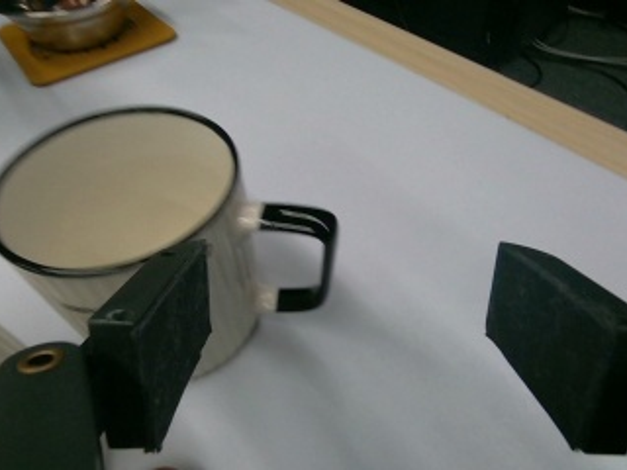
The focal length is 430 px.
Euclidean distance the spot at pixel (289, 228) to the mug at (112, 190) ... 10 centimetres
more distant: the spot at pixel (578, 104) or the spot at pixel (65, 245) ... the spot at pixel (578, 104)
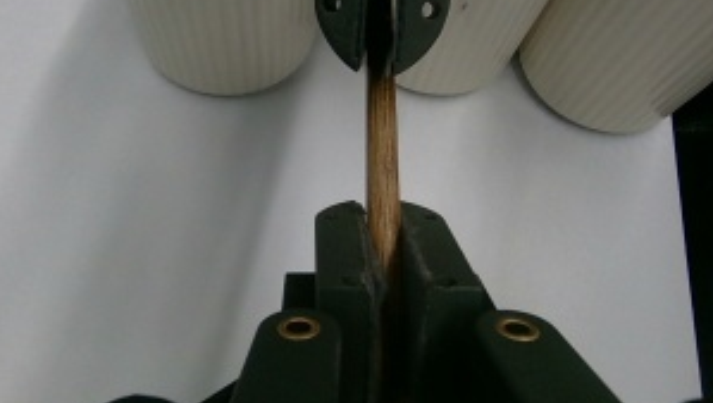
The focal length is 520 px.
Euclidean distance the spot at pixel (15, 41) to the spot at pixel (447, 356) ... 27 centimetres
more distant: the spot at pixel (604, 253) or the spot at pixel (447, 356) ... the spot at pixel (604, 253)
